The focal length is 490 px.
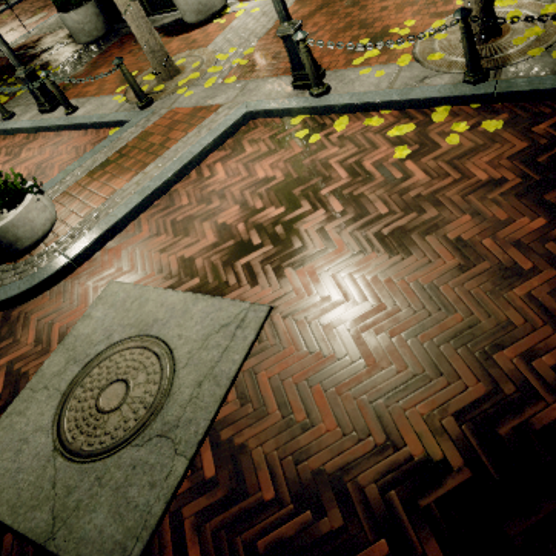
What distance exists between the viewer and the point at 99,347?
4.85 meters

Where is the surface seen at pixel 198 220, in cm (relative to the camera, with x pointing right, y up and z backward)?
(-87, 67, -559)

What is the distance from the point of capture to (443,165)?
4.60 meters

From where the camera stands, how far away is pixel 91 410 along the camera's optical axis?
4395 mm

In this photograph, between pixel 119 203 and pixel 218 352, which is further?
pixel 119 203

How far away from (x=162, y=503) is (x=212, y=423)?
0.56m

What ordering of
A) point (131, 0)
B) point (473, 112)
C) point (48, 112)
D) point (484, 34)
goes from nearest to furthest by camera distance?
point (473, 112) → point (484, 34) → point (131, 0) → point (48, 112)

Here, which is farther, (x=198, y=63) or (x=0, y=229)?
(x=198, y=63)

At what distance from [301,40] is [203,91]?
2513 mm

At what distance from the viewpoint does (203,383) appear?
4.10 m

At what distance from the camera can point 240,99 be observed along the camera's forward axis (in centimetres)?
693

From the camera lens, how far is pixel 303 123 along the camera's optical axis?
20.0 feet

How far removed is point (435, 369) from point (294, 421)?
3.39ft

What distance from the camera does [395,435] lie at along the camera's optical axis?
3.24m

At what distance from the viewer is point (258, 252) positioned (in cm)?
485

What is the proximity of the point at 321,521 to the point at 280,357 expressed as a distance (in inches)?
46.7

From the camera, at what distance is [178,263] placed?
17.1ft

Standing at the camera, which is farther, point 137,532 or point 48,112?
point 48,112

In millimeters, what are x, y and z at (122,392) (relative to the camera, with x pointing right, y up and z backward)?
(-1248, -888, -4385)

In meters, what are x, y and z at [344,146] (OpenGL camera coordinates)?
(0.77, 1.51, -5.43)

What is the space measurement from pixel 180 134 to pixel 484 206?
4.51 m

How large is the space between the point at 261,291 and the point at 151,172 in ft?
9.41

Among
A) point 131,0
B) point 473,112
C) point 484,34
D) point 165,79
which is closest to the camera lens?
point 473,112
